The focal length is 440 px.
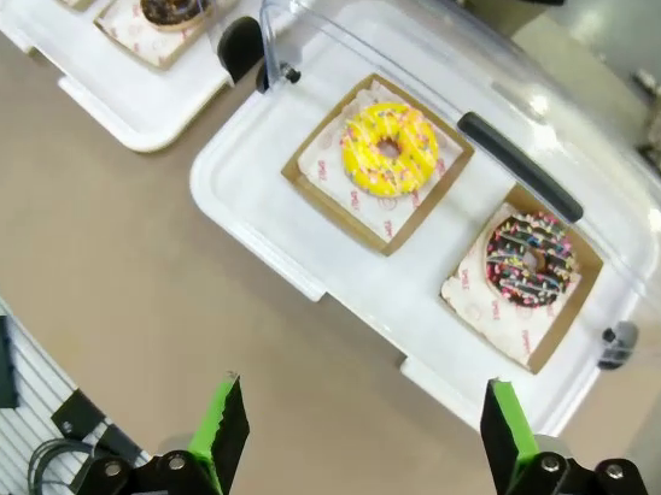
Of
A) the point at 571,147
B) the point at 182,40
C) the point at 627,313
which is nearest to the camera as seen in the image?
the point at 571,147

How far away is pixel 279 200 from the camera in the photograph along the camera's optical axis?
42.7 centimetres

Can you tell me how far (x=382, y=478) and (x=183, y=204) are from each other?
34.7cm

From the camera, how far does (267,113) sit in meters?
0.429

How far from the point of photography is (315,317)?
419mm

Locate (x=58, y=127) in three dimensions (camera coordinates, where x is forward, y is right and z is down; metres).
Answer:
(0.439, -0.324, -0.146)

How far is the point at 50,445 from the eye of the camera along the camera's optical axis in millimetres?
517

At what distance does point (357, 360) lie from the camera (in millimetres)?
415

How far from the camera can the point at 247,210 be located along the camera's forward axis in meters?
0.424

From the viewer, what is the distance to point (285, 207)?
0.426 metres

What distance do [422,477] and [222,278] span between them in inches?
11.34

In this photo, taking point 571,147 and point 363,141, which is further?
point 363,141

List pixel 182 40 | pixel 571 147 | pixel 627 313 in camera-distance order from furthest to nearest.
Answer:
1. pixel 182 40
2. pixel 627 313
3. pixel 571 147

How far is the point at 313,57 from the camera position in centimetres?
43.4

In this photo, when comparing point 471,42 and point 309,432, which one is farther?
point 309,432

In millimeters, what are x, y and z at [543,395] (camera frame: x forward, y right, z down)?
(405, 224, 155)

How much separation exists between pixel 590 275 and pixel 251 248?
1.129 feet

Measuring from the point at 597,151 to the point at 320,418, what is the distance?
1.122 feet

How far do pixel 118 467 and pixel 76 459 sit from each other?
615 mm

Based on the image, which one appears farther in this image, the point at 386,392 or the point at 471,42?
the point at 386,392

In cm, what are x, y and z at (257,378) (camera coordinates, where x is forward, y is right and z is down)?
(41.2, -7.2, 12.8)

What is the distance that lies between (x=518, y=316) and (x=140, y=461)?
0.544m

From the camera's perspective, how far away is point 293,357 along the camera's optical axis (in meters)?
0.415
